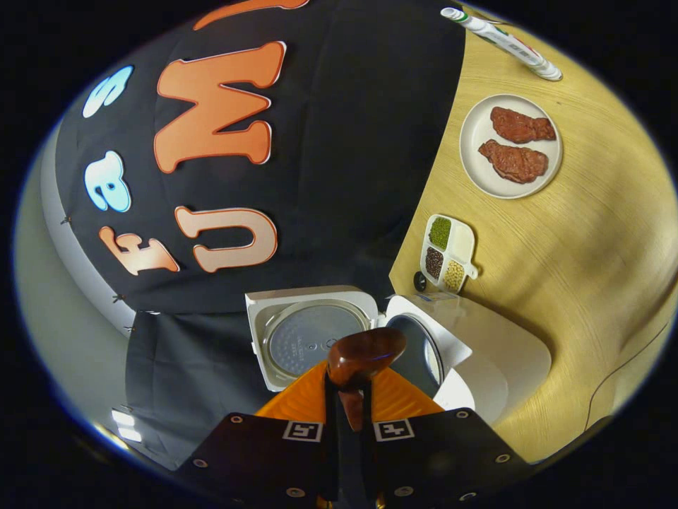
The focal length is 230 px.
Distance of the spoon at (363, 357) from the lens?
84 mm
Find the distance between the spot at pixel (430, 232) and the camera.
544 mm
Work out how far the spot at pixel (240, 322) is from the camera's viewpoint.
1059 mm
Determine whether the spot at pixel (520, 214) is positioned at a distance of less than 560 mm from the camera.
yes
From the spoon at (363, 357), how far is the spot at pixel (476, 281)?
409 mm
how far behind the spot at pixel (476, 281), depth-wise, is the spot at pixel (225, 206)?
174 mm
Would you say the spot at pixel (412, 114) or the spot at pixel (529, 179) is farther from the camera?
the spot at pixel (412, 114)
